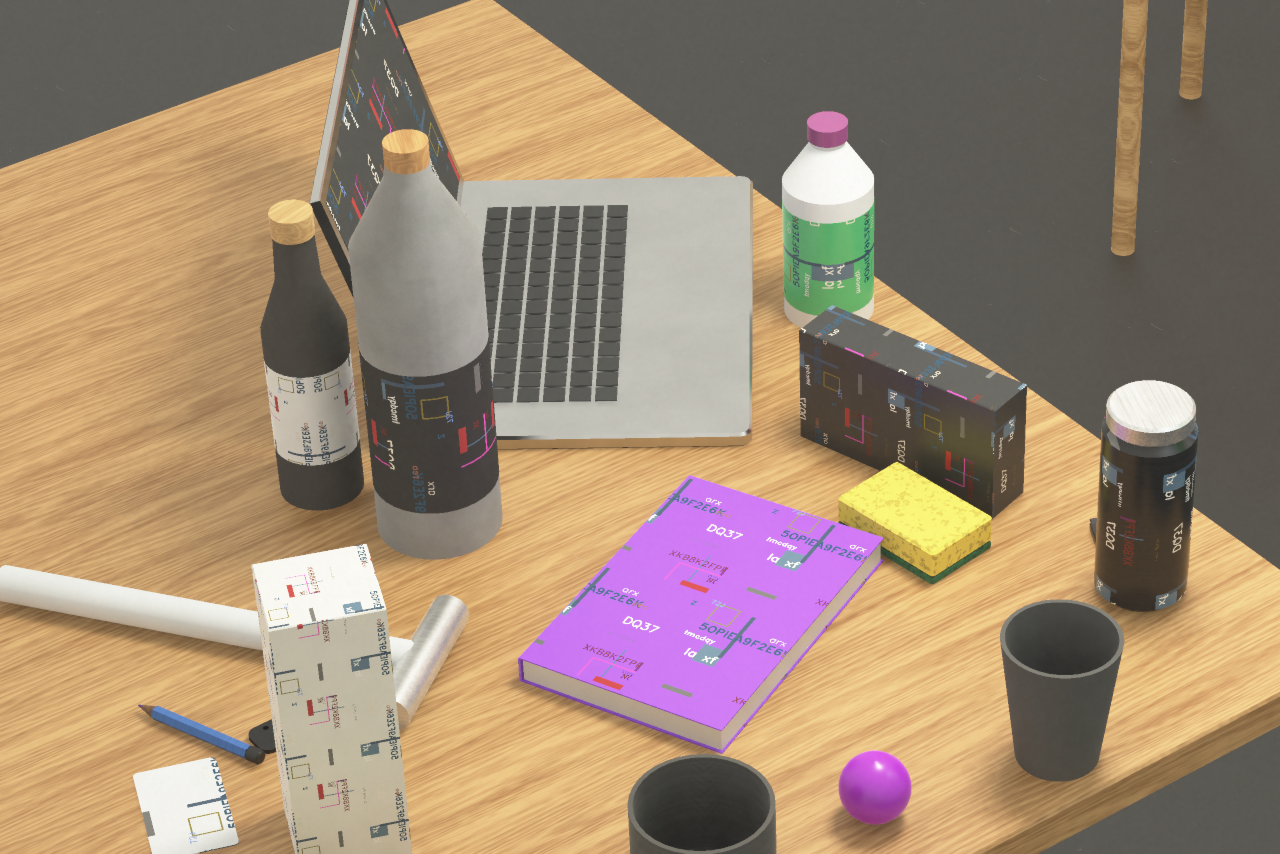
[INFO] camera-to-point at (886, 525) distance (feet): 8
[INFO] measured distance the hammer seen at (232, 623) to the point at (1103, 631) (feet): 2
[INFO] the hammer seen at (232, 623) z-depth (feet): 8
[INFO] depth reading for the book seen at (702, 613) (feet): 8
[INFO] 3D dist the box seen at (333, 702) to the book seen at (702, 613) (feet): 1
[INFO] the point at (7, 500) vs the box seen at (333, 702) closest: box seen at (333, 702)
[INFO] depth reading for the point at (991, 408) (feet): 8
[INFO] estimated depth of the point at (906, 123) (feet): 14
